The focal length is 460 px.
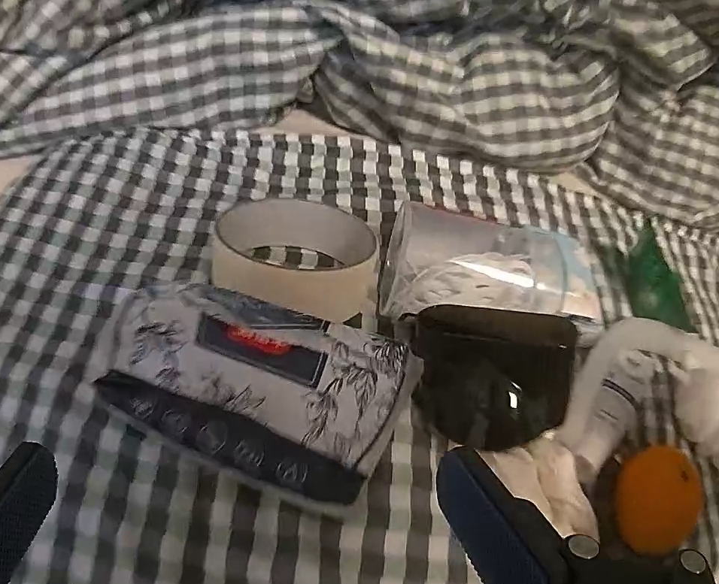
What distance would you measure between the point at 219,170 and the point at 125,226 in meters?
0.078

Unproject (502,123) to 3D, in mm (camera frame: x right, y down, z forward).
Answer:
(113, -125, 326)

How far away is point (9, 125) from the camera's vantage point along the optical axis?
26.0cm

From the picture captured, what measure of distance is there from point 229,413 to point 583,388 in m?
0.184

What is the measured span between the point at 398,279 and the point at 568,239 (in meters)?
0.142

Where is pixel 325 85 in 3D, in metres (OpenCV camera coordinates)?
(-0.019, -0.156, 0.328)

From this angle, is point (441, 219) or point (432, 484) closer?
point (432, 484)

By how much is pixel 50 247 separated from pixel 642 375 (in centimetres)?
37.3

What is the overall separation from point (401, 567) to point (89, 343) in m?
0.181

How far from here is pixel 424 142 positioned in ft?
1.087

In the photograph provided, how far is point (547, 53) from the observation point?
1.032 feet

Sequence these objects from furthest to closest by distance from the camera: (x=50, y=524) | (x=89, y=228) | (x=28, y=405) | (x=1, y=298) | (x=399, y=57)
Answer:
1. (x=399, y=57)
2. (x=89, y=228)
3. (x=1, y=298)
4. (x=28, y=405)
5. (x=50, y=524)

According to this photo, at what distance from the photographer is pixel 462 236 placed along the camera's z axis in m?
0.231

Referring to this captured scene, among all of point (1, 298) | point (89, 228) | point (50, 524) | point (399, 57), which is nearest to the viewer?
point (50, 524)

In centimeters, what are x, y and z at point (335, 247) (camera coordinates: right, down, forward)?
(-1.3, -2.5, 26.2)

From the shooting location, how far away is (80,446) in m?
0.167

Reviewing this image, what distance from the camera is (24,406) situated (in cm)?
16.9

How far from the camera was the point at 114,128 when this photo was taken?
0.943ft

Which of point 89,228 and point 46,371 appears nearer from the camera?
point 46,371

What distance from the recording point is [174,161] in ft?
0.961

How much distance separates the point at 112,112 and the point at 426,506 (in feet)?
1.028

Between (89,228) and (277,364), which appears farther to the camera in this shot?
(89,228)

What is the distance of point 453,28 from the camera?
1.051ft
